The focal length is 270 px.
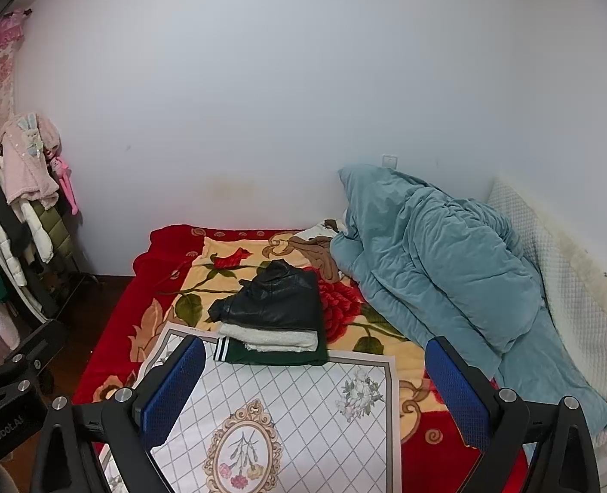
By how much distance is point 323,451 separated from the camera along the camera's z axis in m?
0.604

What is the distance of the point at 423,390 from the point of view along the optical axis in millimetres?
812

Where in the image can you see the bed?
(114,335)

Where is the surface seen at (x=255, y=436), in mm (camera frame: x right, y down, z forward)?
(-149, 570, 633)

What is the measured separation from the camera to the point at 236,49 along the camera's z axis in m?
0.975

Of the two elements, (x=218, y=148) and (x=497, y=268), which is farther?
(x=218, y=148)

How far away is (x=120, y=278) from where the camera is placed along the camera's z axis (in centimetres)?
193.3

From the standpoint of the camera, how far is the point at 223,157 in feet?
4.402

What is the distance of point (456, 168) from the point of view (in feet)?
4.325

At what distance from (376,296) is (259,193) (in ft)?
2.838

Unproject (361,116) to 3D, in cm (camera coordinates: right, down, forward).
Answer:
(28.4, -66.0, 118.7)

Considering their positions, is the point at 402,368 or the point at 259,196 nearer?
the point at 402,368

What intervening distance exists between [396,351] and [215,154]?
1.325 m

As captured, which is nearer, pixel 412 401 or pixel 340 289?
pixel 412 401

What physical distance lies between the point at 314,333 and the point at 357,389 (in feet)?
0.829

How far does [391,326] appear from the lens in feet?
3.582

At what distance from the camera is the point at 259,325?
2.668 feet

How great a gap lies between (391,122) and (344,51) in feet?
1.441
